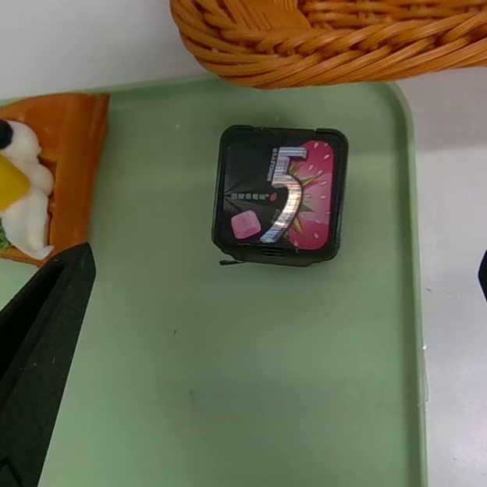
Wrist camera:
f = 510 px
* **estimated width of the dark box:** 4.2 cm
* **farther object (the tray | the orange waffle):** the tray
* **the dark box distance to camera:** 16.3 cm
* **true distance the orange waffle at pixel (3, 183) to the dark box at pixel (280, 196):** 12.4 cm
